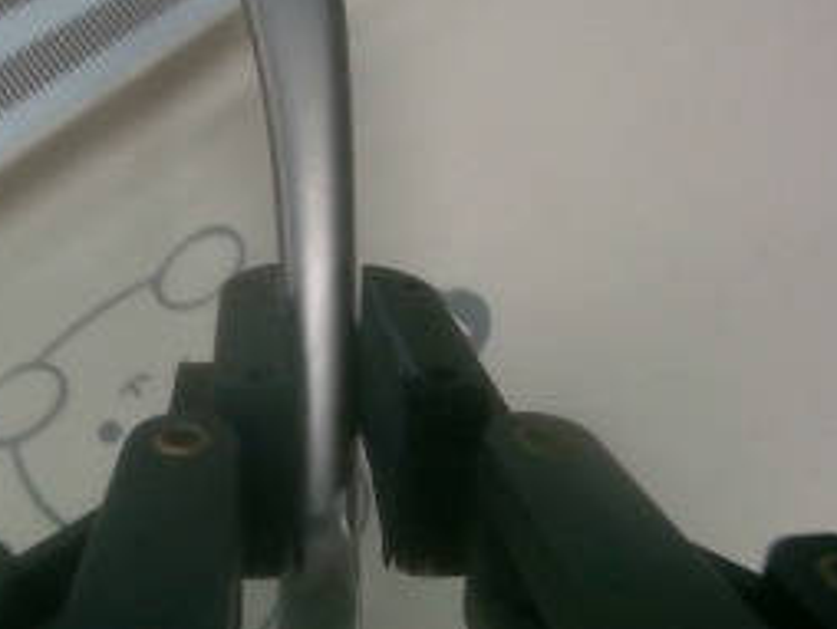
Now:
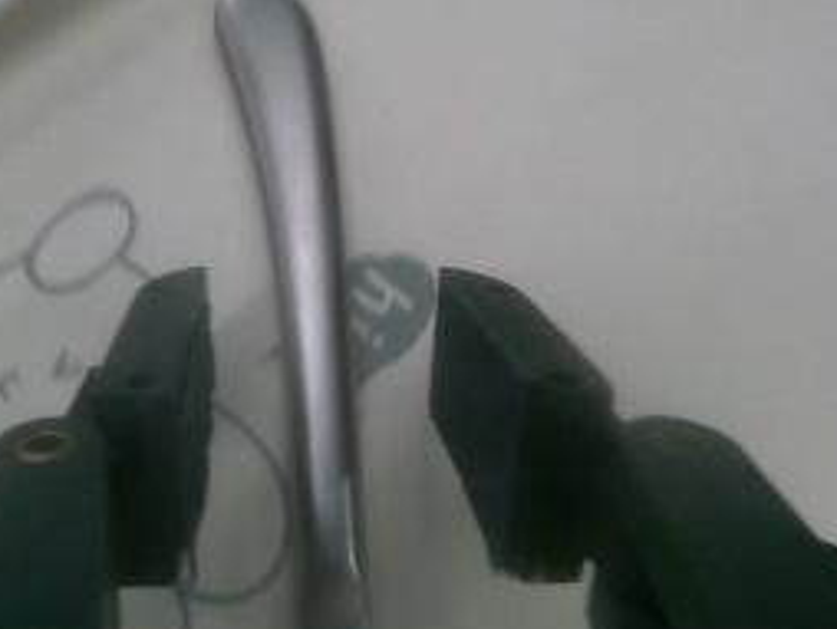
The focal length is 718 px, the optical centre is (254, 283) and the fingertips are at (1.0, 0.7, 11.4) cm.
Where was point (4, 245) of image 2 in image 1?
[137, 268]
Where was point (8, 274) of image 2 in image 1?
[139, 293]
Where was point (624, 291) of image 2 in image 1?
[641, 325]
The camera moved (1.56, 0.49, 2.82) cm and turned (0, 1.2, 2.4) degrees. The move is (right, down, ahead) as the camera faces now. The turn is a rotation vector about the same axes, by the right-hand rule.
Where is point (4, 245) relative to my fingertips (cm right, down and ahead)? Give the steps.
In image 1: (137, 268)
Lens distortion: small
With the camera's turn undone = (137, 268) rotated by (0, -1.2, -2.4) degrees = (121, 273)
Parallax in x = 121 − 4 = 117 px
Pixels from centre = 121 − 254 = -133 px
Depth = (focal length × move right − pixels from centre × move ahead) ÷ parallax = (718 × 1.56 − (-133) × 2.82) ÷ 117 = (1120.08 − (-375.06)) ÷ 117 = 1495.14 ÷ 117 = 12.8 cm
Right of the camera = (x − centre x) × depth ÷ focal length = (4 − 254) × 12.8 ÷ 718 = -4.5 cm
Down from the camera = (y − centre y) × depth ÷ focal length = (245 − 283) × 12.8 ÷ 718 = -0.7 cm
From the fingertips = (right, down, depth) − fingertips = (-4.5, -0.7, 12.8) − (1.0, 0.7, 11.4) = (-5.5, -1.4, 1.4) cm
Between the fingers? no
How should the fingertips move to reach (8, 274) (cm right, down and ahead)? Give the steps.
In image 1: (139, 293)
Lens distortion: small
With the camera's turn undone = (139, 293) rotated by (0, -1.2, -2.4) degrees = (124, 298)
Parallax in x = 124 − 8 = 116 px
Pixels from centre = 124 − 254 = -130 px
Depth = (focal length × move right − pixels from centre × move ahead) ÷ parallax = (718 × 1.56 − (-130) × 2.82) ÷ 116 = (1120.08 − (-366.6)) ÷ 116 = 1486.68 ÷ 116 = 12.8 cm
Right of the camera = (x − centre x) × depth ÷ focal length = (8 − 254) × 12.8 ÷ 718 = -4.4 cm
Down from the camera = (y − centre y) × depth ÷ focal length = (274 − 283) × 12.8 ÷ 718 = -0.2 cm
From the fingertips = (right, down, depth) − fingertips = (-4.4, -0.2, 12.8) − (1.0, 0.7, 11.4) = (-5.4, -0.9, 1.4) cm
Between the fingers? no
